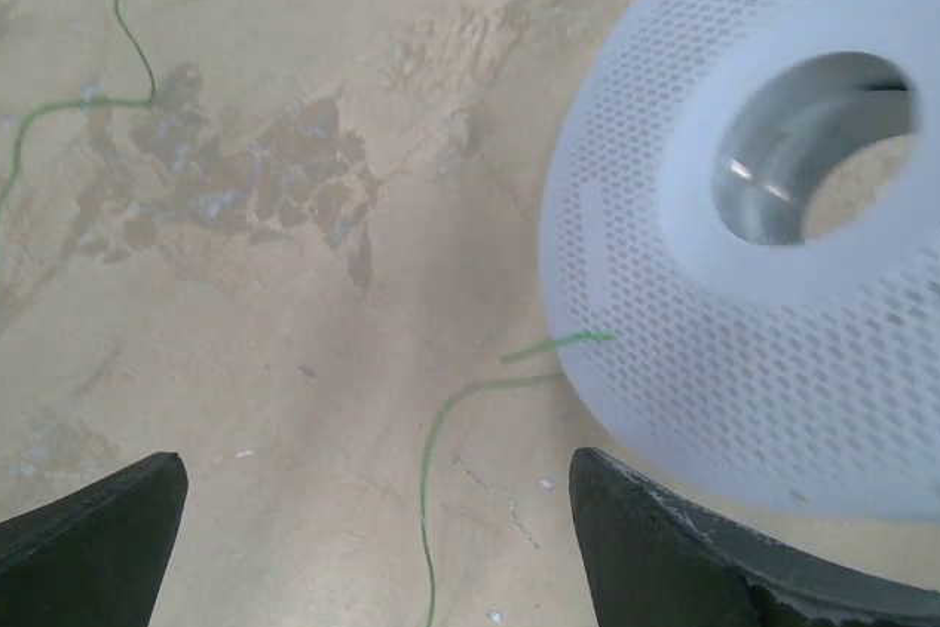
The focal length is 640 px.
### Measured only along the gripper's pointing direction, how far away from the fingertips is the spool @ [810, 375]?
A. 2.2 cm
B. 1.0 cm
A.

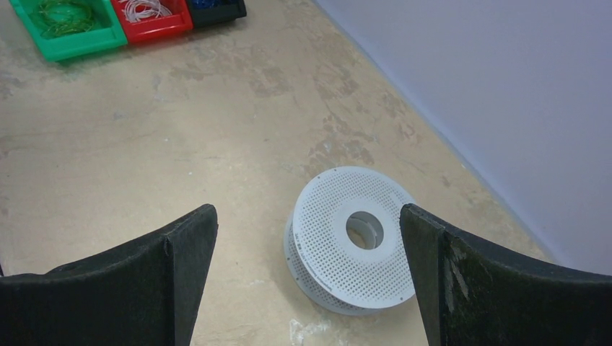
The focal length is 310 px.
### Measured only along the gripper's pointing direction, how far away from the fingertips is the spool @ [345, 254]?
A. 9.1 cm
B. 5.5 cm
A.

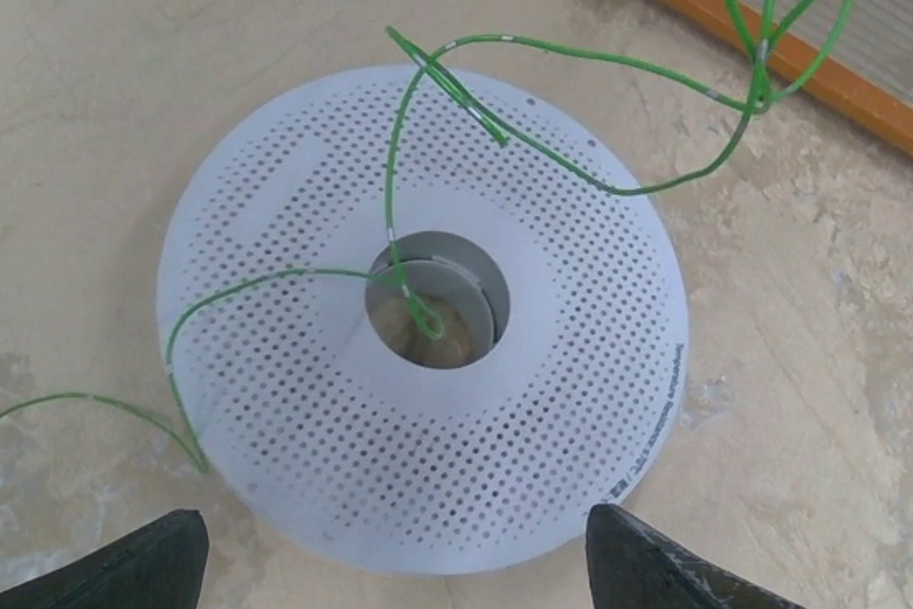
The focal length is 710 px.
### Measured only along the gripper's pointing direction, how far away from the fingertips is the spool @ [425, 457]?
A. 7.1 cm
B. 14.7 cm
A.

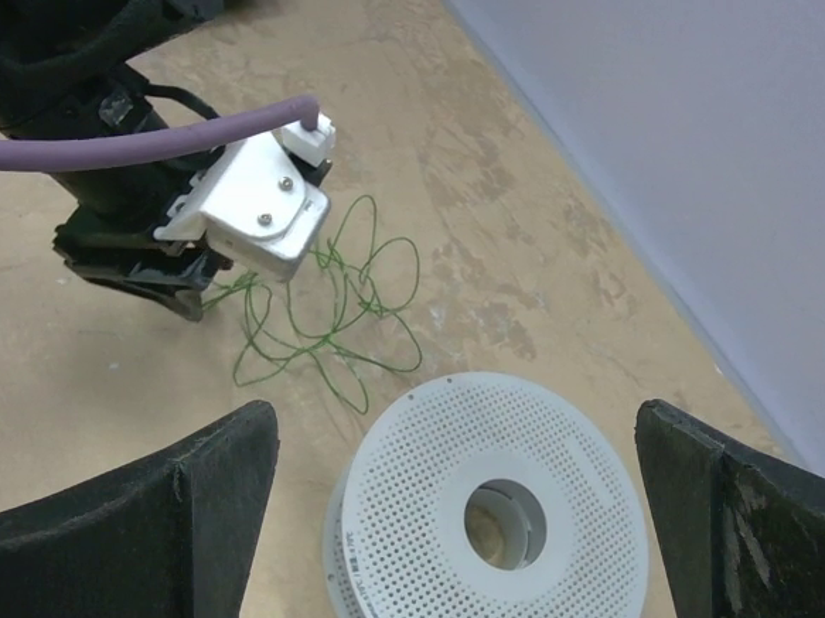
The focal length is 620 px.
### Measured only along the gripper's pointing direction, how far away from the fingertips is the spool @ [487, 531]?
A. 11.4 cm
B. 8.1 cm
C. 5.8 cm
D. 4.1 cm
B.

